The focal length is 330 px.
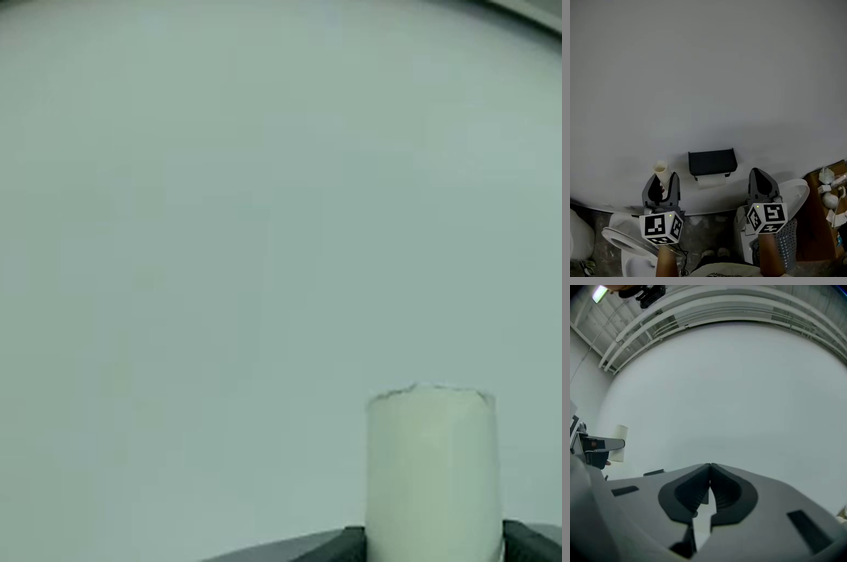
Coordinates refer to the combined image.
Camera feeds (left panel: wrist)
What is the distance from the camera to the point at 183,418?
0.232 meters

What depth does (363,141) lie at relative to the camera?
1.277ft

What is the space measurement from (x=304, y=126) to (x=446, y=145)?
6.97 inches

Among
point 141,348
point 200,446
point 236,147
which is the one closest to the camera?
point 200,446

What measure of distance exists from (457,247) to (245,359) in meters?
0.218

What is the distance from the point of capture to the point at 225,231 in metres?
0.321

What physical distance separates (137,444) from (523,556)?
24.5 centimetres

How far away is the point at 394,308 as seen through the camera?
0.850ft

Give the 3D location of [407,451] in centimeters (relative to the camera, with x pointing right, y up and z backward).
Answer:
(3.5, -5.1, -8.5)

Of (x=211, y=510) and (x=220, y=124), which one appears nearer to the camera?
(x=211, y=510)

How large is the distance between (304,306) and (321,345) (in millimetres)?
37

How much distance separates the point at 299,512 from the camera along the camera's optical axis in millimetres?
186

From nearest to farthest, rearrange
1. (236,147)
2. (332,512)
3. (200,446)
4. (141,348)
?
(332,512), (200,446), (141,348), (236,147)

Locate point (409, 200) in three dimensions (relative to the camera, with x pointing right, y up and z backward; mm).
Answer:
(125, 87, -328)

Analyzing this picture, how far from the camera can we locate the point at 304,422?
0.219 m

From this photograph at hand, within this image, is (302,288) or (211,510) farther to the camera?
(302,288)

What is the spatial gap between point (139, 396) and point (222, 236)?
0.491 ft

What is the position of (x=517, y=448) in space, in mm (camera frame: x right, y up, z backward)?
(169, -123, -180)

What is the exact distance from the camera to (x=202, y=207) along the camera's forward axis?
1.121ft

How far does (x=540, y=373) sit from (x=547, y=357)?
21mm

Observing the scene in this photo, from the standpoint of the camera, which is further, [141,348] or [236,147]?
[236,147]

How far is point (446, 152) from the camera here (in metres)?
0.378

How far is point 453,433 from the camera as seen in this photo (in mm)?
82
